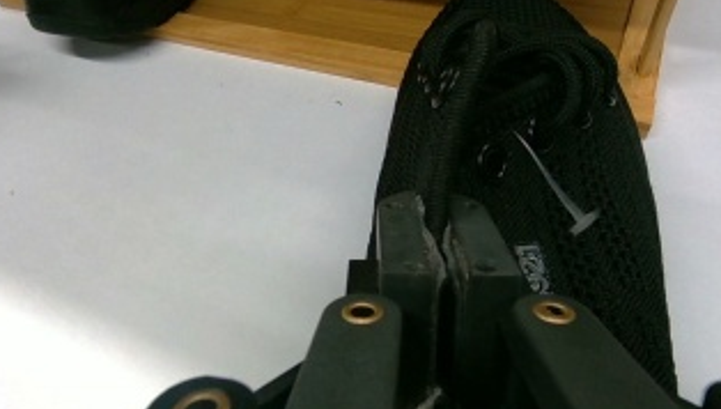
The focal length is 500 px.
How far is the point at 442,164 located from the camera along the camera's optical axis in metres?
0.110

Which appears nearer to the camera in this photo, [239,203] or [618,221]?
[618,221]

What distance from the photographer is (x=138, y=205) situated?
0.237 meters

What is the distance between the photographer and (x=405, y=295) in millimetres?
79

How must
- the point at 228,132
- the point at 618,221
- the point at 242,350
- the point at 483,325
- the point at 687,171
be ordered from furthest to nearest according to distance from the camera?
the point at 228,132, the point at 687,171, the point at 242,350, the point at 618,221, the point at 483,325

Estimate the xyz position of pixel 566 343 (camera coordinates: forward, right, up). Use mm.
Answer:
(63, 27, -18)

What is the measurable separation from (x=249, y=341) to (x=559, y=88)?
5.35 inches

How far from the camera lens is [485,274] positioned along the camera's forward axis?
7.6 centimetres

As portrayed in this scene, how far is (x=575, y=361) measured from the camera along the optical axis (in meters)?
0.060

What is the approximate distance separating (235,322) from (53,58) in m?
0.254

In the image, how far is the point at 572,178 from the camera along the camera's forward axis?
0.130 meters

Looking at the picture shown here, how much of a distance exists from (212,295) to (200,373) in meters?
0.032

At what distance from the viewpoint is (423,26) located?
0.982ft

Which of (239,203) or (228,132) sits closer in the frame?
(239,203)

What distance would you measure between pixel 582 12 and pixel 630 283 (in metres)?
0.225

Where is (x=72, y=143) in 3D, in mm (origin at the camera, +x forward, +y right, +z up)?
(274, -155, 33)

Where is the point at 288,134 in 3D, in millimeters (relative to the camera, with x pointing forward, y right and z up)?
(258, -37, 36)

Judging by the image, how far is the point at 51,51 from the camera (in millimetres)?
342

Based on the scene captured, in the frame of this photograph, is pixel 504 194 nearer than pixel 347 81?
Yes

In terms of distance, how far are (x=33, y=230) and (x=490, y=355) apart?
23.3 centimetres

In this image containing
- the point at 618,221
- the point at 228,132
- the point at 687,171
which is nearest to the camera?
the point at 618,221

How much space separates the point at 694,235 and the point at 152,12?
1.056 ft

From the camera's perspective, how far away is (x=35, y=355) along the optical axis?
19.3 centimetres
